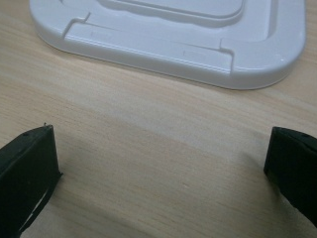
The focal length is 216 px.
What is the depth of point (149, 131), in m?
0.106
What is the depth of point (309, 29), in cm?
13.8
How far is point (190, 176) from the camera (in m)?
0.096
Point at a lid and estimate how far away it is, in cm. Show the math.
Position in the image: (248, 60)
Edge pixels: (49, 44), (304, 44)
Span in the image = 304 - 49 = 255 px
Actual span: about 14.3 cm
Depth = focal length * actual span / span in the image = 216 * 14.3 / 255 = 12.1 cm
